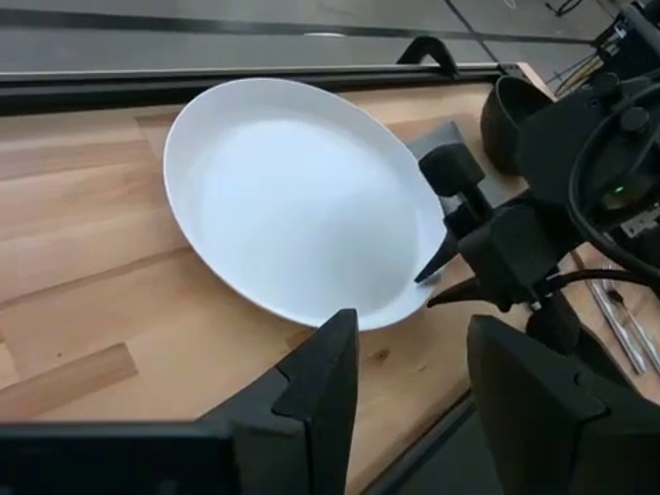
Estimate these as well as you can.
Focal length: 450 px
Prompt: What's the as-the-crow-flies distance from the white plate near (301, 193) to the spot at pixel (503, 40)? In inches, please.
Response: Estimated: 131.7 inches.

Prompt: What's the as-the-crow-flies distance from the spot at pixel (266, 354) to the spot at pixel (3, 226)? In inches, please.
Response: Estimated: 7.3 inches.

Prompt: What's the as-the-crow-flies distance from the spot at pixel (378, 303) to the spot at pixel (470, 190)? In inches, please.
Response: Estimated: 4.9 inches.

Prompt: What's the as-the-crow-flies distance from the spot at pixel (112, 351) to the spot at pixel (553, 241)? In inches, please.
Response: Estimated: 11.8 inches.

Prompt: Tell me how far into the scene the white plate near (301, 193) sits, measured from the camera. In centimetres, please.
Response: I'd estimate 42.0 centimetres.

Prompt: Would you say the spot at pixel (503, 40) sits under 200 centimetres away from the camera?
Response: no

